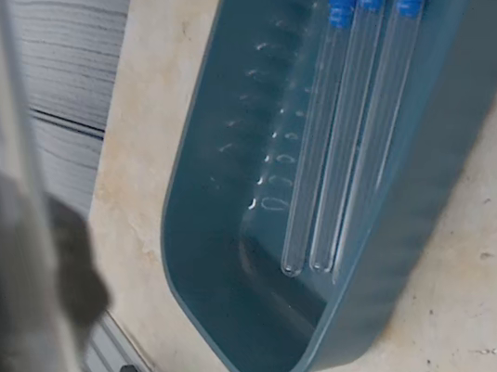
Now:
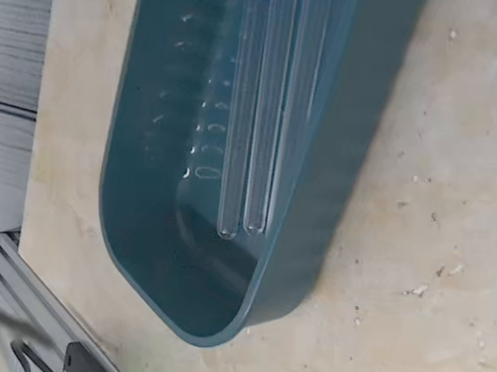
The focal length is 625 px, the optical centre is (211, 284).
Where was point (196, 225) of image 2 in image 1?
[259, 259]
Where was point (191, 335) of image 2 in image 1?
out of view
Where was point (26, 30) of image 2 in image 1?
[99, 50]
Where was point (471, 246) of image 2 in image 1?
out of view
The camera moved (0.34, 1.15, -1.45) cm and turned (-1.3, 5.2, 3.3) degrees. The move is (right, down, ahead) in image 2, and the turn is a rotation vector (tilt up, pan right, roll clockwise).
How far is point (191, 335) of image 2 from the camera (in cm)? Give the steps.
Same point in image 1: out of view, so can't triangulate
Depth by eye ≈ 34.9 cm
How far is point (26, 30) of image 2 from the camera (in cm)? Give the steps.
Same point in image 1: (99, 50)
Lens distortion: small, but non-square pixels can throw off triangulation
Depth by eye ≈ 60.0 cm
